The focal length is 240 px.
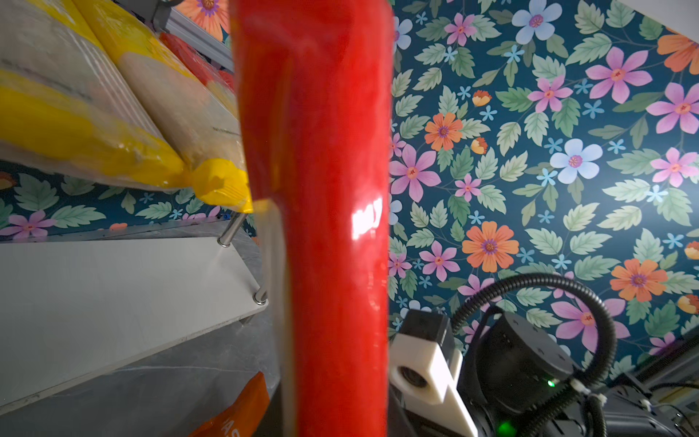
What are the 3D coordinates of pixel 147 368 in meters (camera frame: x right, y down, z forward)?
(-0.292, 0.214, 0.373)

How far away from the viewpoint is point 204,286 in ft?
1.53

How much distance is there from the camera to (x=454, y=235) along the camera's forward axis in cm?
65.7

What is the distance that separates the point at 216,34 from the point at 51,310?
454mm

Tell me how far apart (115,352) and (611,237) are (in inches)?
36.26

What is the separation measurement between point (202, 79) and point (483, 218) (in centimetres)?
64.7

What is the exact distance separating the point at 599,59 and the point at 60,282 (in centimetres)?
101.7

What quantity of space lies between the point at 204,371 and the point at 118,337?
0.506 feet

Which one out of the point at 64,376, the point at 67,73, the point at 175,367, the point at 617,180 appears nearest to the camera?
the point at 67,73

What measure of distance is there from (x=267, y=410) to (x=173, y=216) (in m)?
0.72

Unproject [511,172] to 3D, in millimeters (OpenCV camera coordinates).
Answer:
(420, -109, 589)

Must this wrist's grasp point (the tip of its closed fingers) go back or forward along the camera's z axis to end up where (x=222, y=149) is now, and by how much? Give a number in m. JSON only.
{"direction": "forward", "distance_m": 0.061}

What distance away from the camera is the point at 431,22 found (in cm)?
60.5

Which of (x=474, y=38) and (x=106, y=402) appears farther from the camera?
(x=474, y=38)

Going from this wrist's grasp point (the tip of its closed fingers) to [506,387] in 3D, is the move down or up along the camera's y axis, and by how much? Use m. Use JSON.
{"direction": "down", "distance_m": 0.083}

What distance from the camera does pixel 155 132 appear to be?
0.466 ft

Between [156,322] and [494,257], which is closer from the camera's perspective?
[156,322]

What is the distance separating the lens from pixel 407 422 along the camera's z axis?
0.07m

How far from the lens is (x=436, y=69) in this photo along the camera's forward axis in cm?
61.5

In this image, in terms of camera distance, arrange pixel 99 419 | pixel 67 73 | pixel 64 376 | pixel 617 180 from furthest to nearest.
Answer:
1. pixel 617 180
2. pixel 99 419
3. pixel 64 376
4. pixel 67 73

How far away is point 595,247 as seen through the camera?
1.799 feet

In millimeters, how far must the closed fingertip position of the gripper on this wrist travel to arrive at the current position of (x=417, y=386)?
79

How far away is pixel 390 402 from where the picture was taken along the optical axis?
0.07 metres

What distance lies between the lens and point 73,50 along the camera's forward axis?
13.7 centimetres

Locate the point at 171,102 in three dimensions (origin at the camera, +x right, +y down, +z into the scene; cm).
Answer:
(-11.4, -7.6, 16.7)

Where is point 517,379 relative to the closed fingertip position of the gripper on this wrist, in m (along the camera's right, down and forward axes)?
(0.150, 0.074, 0.107)

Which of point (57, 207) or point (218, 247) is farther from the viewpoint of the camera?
point (218, 247)
